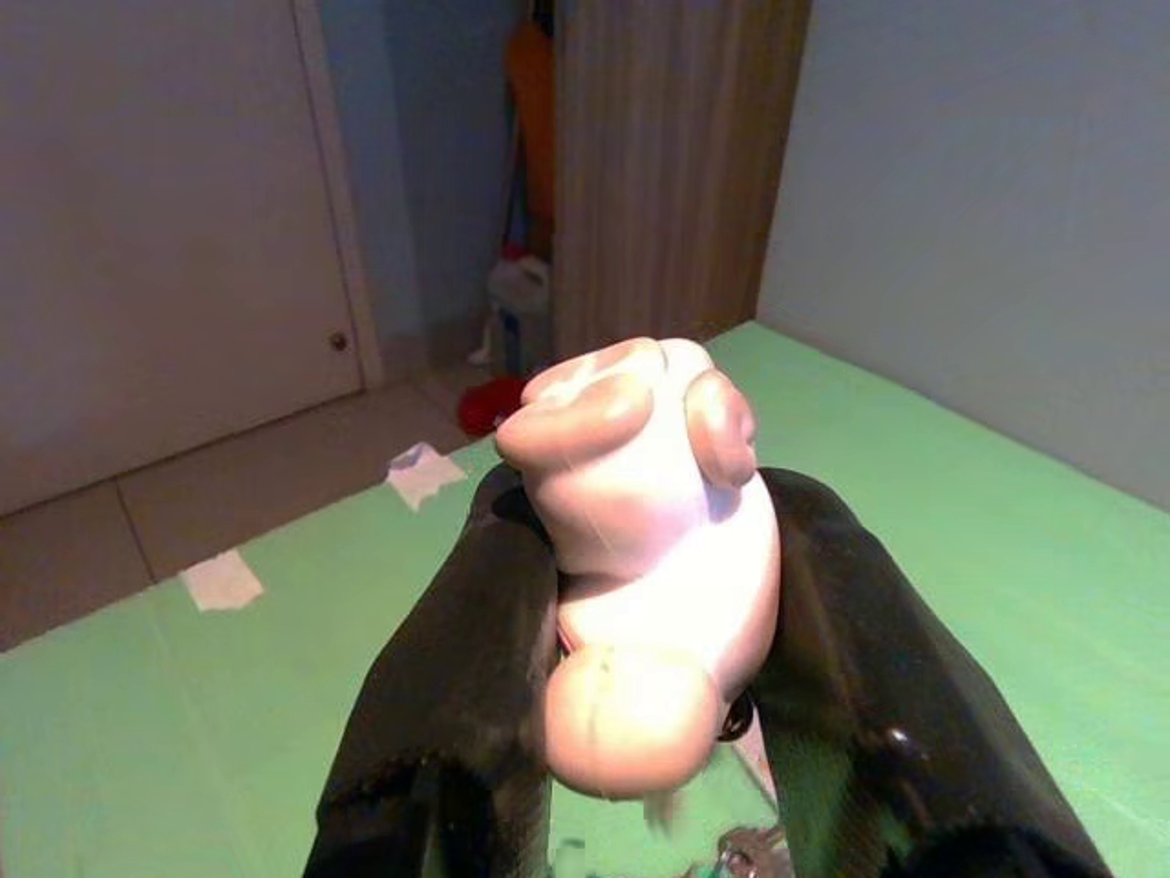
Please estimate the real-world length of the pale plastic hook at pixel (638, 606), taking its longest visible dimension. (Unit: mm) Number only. 44
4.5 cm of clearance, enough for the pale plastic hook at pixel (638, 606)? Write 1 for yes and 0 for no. 1
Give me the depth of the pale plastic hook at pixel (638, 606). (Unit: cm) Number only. 7.2
